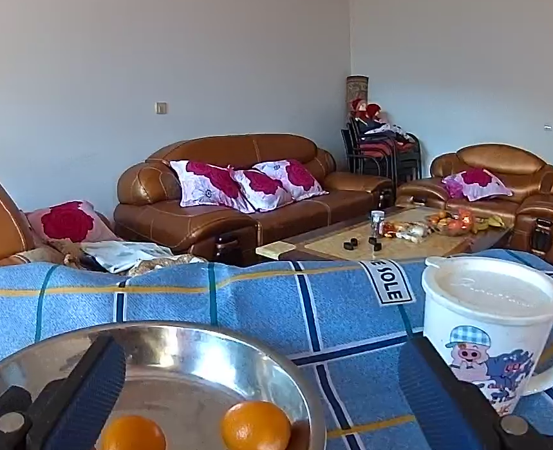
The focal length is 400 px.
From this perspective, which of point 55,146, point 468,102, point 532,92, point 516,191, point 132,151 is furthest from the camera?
point 468,102

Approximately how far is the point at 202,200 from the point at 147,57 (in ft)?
4.010

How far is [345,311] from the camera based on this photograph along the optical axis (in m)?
0.316

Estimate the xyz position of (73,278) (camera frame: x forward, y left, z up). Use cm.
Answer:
(31.9, 18.1, -4.7)

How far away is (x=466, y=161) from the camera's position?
3401mm

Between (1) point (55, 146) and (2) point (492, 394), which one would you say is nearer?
(2) point (492, 394)

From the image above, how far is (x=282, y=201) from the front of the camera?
2697mm

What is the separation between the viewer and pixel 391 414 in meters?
0.244

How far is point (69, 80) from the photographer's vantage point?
2.229 metres

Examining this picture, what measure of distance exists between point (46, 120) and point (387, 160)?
2.998 meters

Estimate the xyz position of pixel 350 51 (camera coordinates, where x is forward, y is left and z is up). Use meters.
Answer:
(4.364, -0.898, 2.065)

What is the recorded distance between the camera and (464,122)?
3.661 m

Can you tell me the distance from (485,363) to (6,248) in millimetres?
1271

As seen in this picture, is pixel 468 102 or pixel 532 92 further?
pixel 468 102

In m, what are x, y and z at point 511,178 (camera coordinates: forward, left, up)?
(3.043, -2.081, 0.419)

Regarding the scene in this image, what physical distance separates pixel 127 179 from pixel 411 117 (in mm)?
3031

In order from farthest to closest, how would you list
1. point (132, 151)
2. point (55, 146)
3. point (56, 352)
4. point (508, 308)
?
point (132, 151) → point (55, 146) → point (56, 352) → point (508, 308)

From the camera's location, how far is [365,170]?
153.05 inches

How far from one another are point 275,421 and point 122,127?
271.9 cm

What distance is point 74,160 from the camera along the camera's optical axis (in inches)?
92.47

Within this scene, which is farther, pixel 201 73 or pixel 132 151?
pixel 201 73

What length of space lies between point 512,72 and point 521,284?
4.053 meters

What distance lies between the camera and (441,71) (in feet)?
12.236
